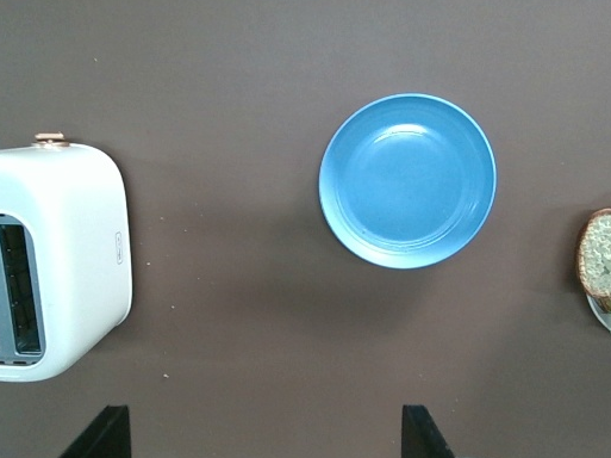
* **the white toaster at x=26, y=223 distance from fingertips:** 344 millimeters
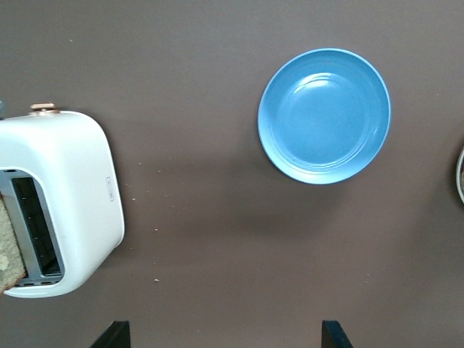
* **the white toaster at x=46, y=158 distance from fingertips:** 313 millimeters
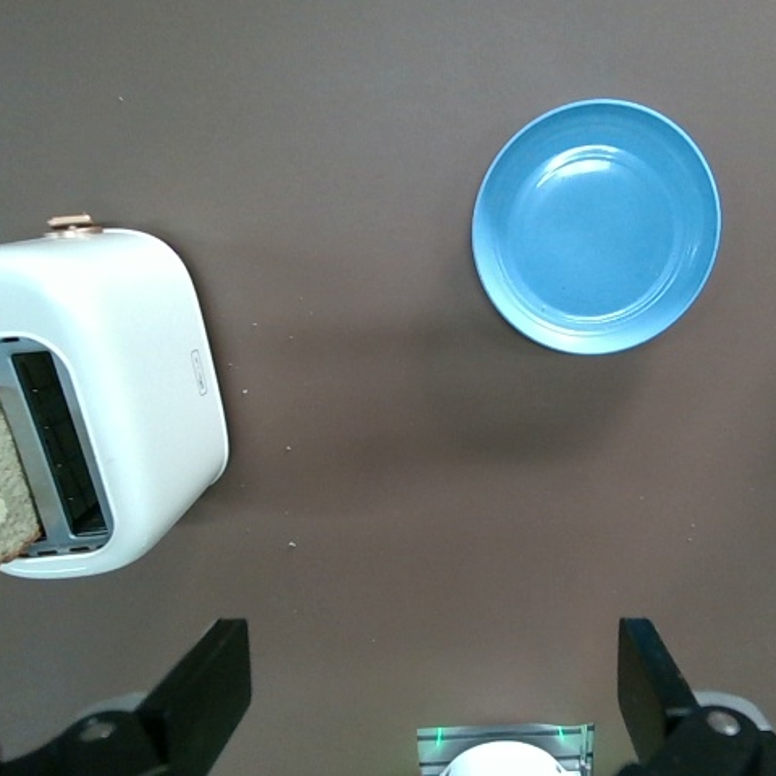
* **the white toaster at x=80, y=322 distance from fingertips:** 331 millimeters
